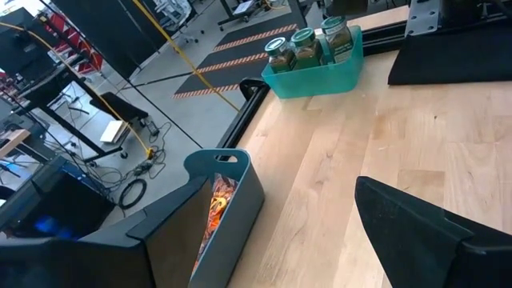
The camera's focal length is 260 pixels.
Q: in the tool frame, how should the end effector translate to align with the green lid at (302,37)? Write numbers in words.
Right seven centimetres, then up eight centimetres.
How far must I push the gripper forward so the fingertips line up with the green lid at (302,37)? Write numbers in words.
Forty-two centimetres.
